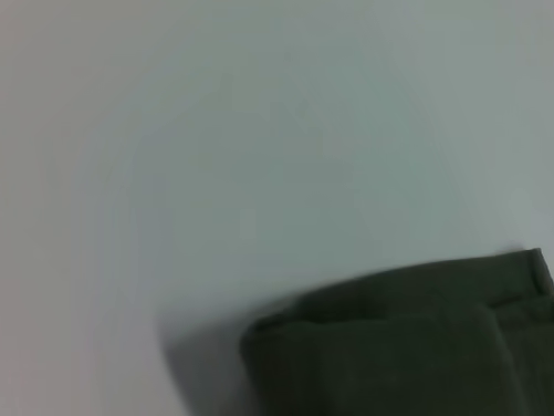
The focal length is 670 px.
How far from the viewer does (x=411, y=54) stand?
1.240 feet

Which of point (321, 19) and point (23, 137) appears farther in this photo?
point (321, 19)

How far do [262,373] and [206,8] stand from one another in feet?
0.48

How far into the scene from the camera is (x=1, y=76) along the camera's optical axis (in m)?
0.19

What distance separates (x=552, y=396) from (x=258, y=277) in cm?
13.7

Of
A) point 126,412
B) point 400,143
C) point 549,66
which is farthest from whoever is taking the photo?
point 549,66

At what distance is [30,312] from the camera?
17.2cm

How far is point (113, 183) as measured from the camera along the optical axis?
0.673ft

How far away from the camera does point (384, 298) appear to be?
27.1 cm

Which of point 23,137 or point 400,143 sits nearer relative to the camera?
point 23,137

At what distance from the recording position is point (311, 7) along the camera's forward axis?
12.81 inches

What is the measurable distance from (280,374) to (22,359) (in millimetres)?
76

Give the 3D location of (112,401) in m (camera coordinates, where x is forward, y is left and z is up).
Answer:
(0.176, 0.043, -0.050)

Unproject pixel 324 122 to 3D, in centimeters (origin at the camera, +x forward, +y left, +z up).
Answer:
(29.3, -2.1, 3.8)

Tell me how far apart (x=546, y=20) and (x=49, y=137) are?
0.50 metres

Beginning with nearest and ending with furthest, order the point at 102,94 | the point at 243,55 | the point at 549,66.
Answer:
the point at 102,94, the point at 243,55, the point at 549,66

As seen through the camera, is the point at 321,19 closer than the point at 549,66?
Yes

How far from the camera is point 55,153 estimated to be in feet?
0.64

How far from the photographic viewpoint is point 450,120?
37.6cm

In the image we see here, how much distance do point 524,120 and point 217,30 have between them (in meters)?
0.26

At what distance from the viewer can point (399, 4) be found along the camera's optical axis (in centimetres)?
39.4

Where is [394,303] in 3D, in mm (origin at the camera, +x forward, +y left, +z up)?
(273, -47, -39)

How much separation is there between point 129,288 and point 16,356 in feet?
0.12
